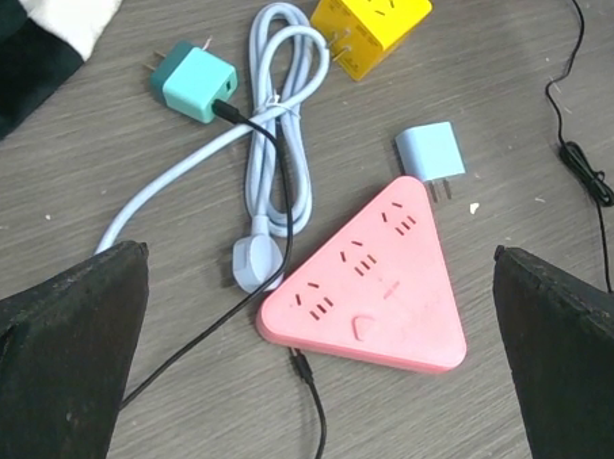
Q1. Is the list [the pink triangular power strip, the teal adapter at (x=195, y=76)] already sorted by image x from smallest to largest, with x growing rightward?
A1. no

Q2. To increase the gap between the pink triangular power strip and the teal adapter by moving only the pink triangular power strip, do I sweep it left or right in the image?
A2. right

